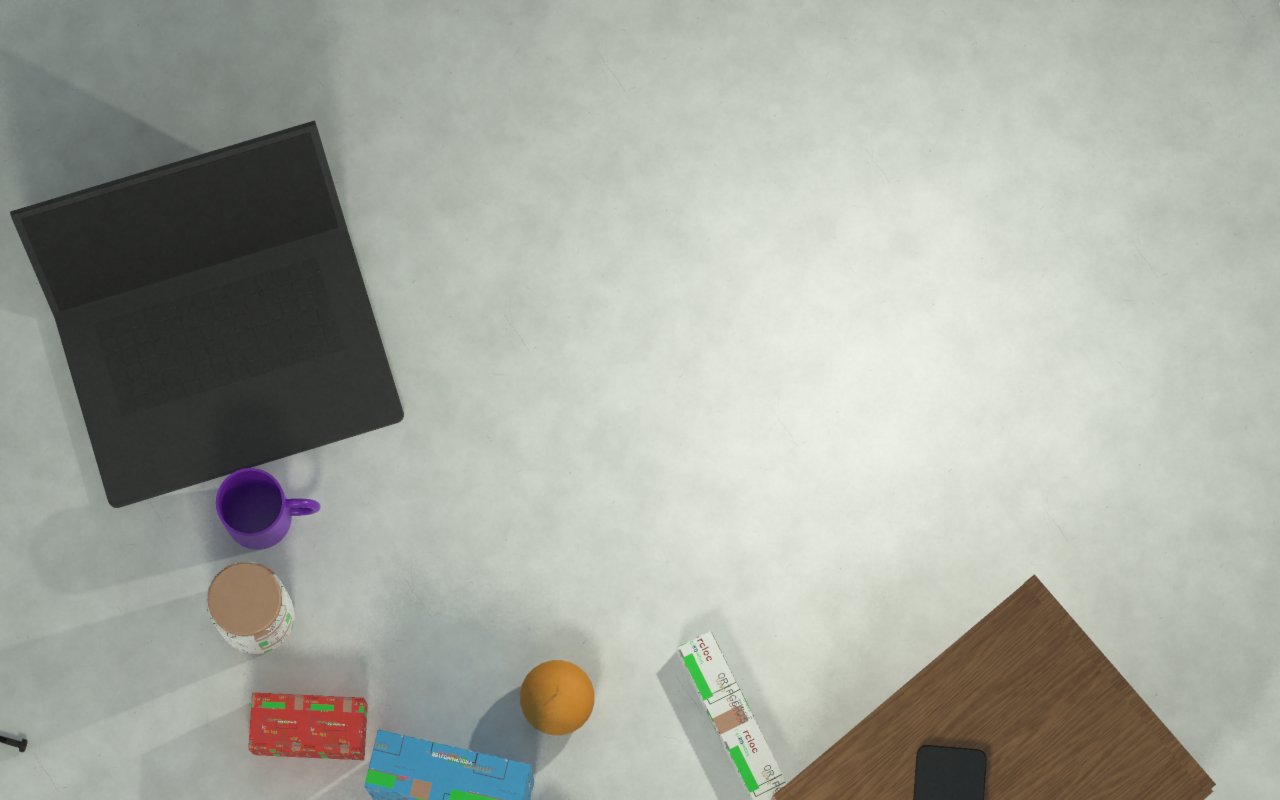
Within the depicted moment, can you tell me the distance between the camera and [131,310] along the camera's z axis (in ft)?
15.35

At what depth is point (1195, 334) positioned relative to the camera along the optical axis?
15.403ft

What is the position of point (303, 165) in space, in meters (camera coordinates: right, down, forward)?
(-0.376, -0.262, 4.568)

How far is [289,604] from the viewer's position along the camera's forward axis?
4.55m

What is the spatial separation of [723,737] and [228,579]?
1.906 feet

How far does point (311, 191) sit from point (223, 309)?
0.18m

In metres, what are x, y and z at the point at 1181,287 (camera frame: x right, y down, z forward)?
(0.624, -0.130, 4.705)

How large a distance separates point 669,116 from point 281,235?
1.545 feet

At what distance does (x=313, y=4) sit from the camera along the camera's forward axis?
15.610ft

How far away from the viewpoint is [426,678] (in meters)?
4.62

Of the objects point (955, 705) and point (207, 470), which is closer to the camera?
point (955, 705)

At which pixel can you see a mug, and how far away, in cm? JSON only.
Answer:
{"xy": [258, 508], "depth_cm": 464.7}

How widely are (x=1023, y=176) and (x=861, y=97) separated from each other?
0.686ft

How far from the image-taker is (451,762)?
14.393ft

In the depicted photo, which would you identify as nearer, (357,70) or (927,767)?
(927,767)

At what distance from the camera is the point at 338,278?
15.379 feet

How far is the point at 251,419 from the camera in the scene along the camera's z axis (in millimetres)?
4657
